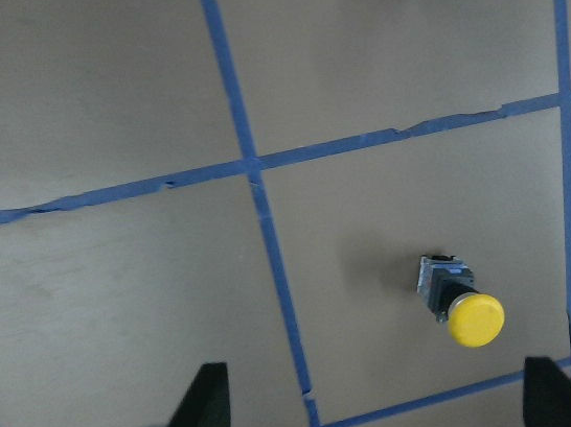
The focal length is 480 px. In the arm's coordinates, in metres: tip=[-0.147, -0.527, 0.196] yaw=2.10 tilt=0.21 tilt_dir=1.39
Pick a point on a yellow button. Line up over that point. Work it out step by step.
Yellow button: at (477, 316)
Going straight down, the gripper lands at: (309, 214)
Offset right in the image ≈ 0.101 m
Offset up in the image ≈ -0.057 m
Image right, in the arm's axes = (cos(yaw), sin(yaw)) = (cos(2.10), sin(2.10)) = (-0.505, 0.863)
Image up, in the arm's axes = (-sin(yaw), cos(yaw)) = (-0.863, -0.505)
Move = offset right · image right + offset up · image up = 0.101 · (-0.505, 0.863) + (-0.057) · (-0.863, -0.505) = (-0.002, 0.116) m
Target = tip + move = (-0.147, -0.527) + (-0.002, 0.116) = (-0.149, -0.411) m
Length of the move = √((-0.002)² + 0.116²) = 0.116 m
Lined up before moving (within 0.02 m)? 0.116 ≥ 0.02, so no
